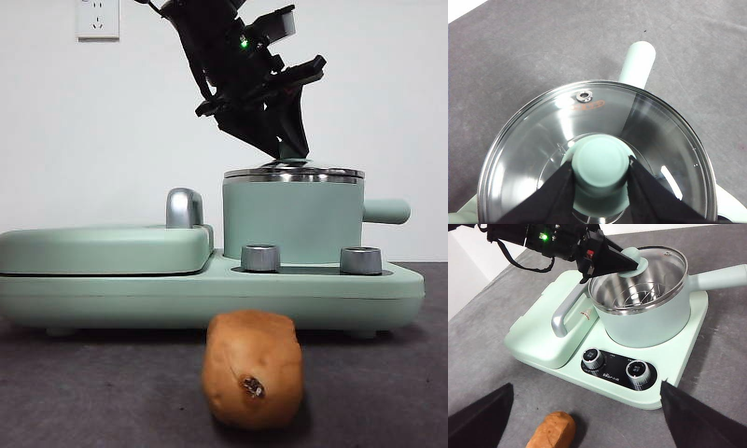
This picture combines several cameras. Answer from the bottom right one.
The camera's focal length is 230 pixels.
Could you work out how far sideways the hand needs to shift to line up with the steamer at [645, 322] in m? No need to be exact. 0.09 m to the right.
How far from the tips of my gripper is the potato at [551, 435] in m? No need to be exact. 0.26 m.
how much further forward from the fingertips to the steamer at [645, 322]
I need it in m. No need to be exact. 0.22 m.
